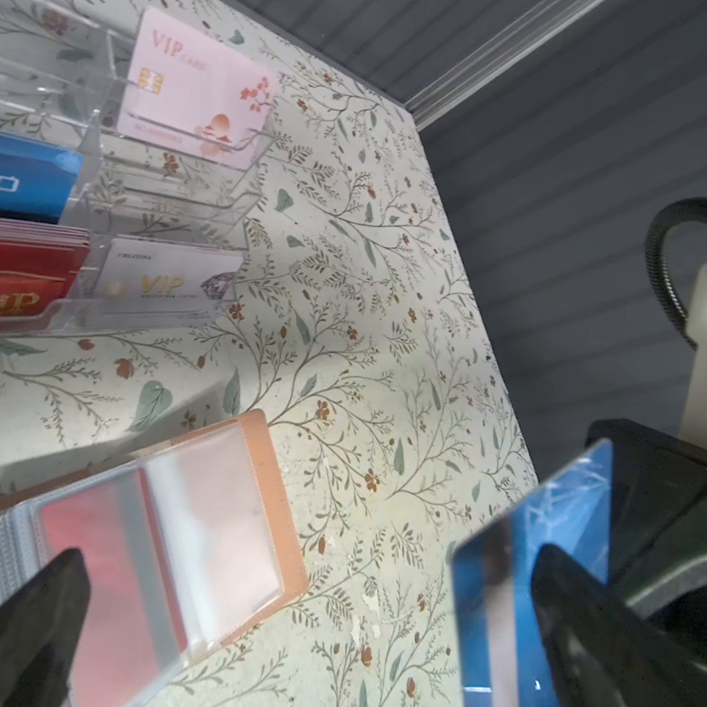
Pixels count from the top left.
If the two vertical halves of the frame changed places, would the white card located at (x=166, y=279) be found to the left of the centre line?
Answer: No.
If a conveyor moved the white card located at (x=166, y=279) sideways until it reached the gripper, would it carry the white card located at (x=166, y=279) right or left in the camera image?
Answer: Right.
